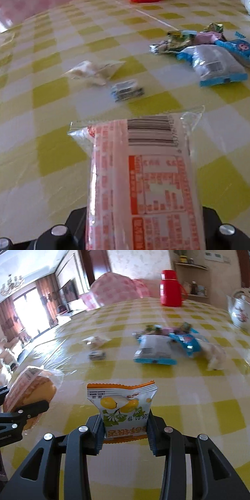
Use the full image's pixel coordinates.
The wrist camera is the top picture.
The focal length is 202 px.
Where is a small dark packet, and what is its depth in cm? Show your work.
Pixel: (128, 89)
Edge pixels: (111, 93), (141, 86)
Apparent size = √((141 − 111)² + (93 − 86)²) = 31 px
Actual size ≈ 3.9 cm
Depth = focal length × actual size / apparent size = 202 × 3.9 / 31 = 25.4 cm
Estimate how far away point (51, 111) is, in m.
0.24
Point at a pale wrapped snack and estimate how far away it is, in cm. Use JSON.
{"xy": [94, 72], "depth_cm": 25.6}
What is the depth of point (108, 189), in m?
0.08
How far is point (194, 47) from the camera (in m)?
0.27
